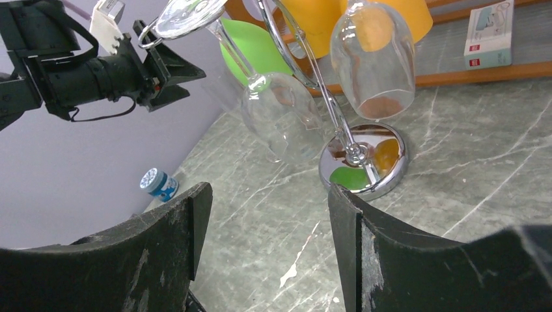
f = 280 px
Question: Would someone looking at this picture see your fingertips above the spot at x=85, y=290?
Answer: yes

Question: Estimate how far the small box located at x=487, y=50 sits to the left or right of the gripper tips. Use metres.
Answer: right by 0.299 metres

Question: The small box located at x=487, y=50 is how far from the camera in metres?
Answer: about 0.397 metres

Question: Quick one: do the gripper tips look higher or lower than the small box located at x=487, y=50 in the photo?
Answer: lower

